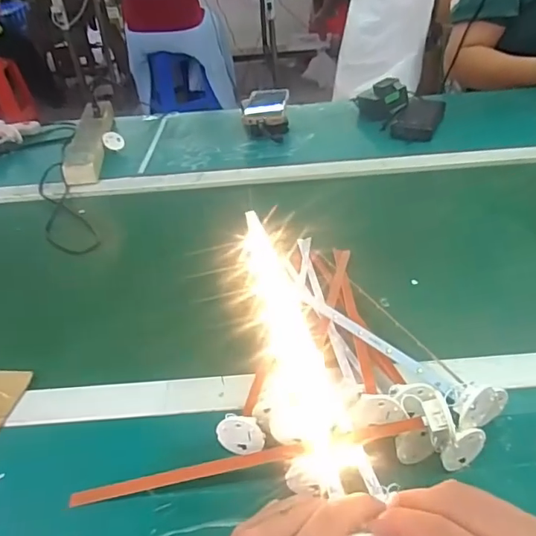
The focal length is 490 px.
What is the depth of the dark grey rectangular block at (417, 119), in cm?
91.1
